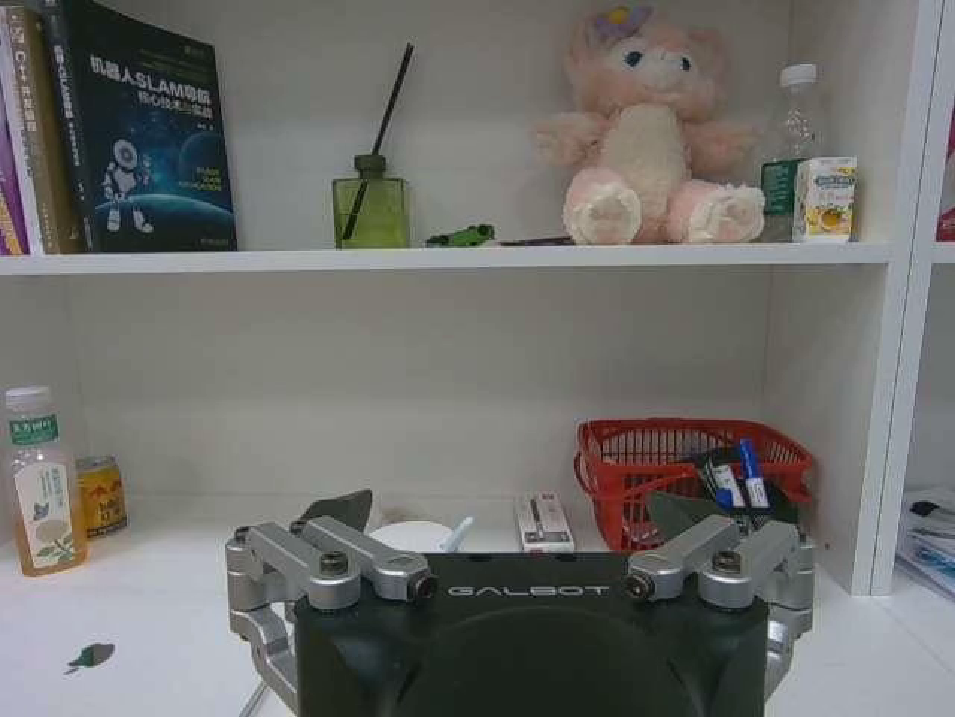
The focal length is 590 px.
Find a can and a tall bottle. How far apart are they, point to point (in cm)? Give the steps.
Can: pixel (99, 495), depth ≈ 71.2 cm
Tall bottle: pixel (38, 483), depth ≈ 61.9 cm
Gap in the image plane ≈ 3.3 cm
Depth gap = 71.2 - 61.9 = 9.3 cm
Distance = √(gap in the image plane² + depth gap²) = √(3.3² + 9.3²) = 9.9 cm
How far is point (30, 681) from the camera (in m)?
0.460
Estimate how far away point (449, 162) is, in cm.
74.9
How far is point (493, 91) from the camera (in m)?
0.729
